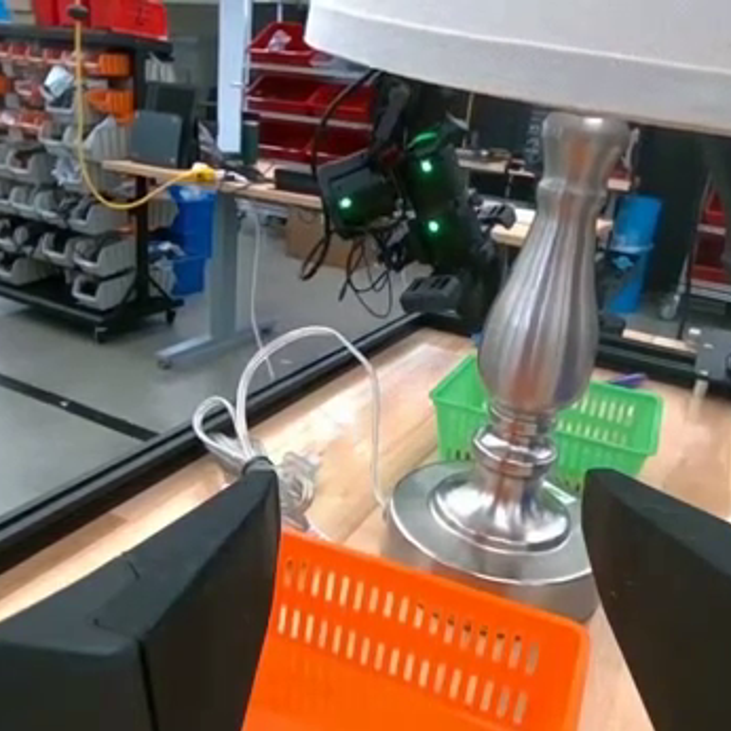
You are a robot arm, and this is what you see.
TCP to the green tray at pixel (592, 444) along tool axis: 30.5 cm
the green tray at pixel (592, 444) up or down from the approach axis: Down
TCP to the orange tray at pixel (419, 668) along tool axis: 14.0 cm
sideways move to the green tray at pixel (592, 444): Right by 12.9 cm
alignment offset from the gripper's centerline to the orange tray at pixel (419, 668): Right by 0.9 cm, then down by 16.0 cm
